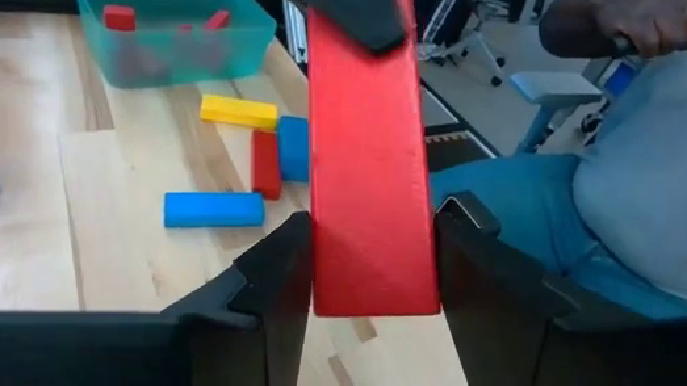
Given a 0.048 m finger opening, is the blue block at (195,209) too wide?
no
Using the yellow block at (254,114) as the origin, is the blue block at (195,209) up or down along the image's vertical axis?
down
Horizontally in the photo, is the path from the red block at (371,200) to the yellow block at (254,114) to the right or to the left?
left
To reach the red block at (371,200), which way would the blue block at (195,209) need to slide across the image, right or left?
right
